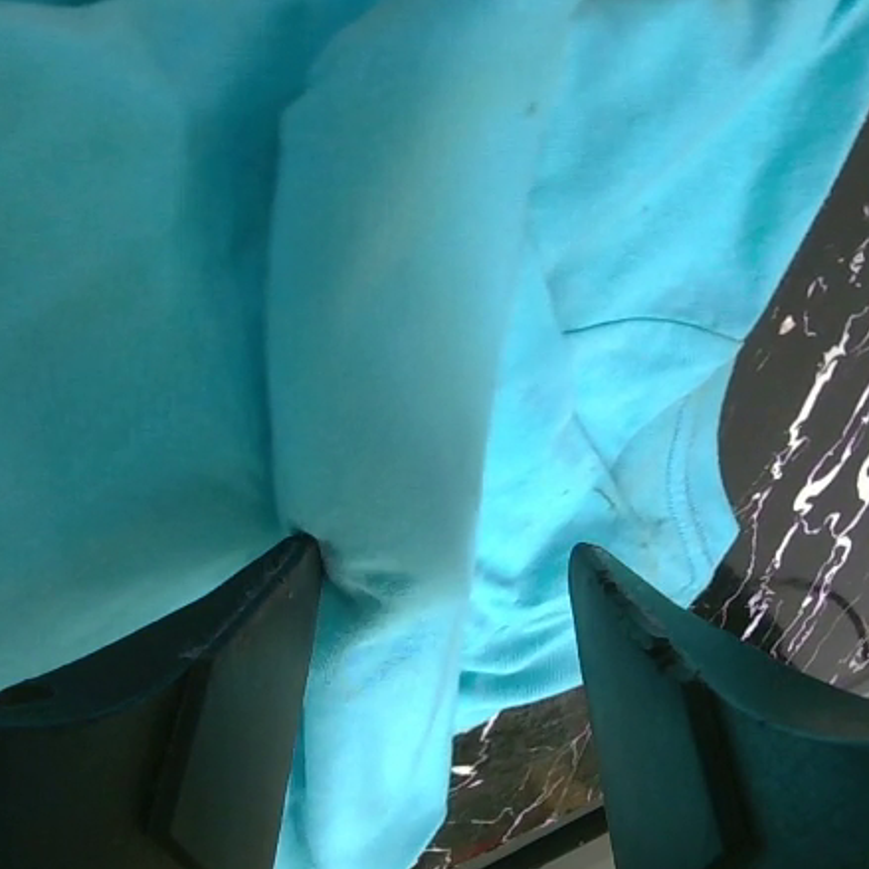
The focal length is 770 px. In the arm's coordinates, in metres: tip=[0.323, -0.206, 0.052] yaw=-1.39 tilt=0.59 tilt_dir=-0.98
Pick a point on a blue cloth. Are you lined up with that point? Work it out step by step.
Blue cloth: at (206, 268)
Going straight down, the gripper lands at: (425, 540)
Error right in the image: about -0.026 m
Error up in the image: about 0.053 m
Image right, in the arm's axes = (cos(yaw), sin(yaw)) = (cos(-1.39), sin(-1.39)) = (0.180, -0.984)
Image up, in the arm's axes = (-sin(yaw), cos(yaw)) = (0.984, 0.180)
Move = error right * image right + error up * image up = -0.026 * (0.180, -0.984) + 0.053 * (0.984, 0.180) = (0.047, 0.035) m
New position = tip + move = (0.323, -0.206) + (0.047, 0.035) = (0.370, -0.171) m
Length of the move = sqrt(0.047^2 + 0.035^2) = 0.059 m
Lined up (within 0.02 m)? 0.059 >= 0.02, so no
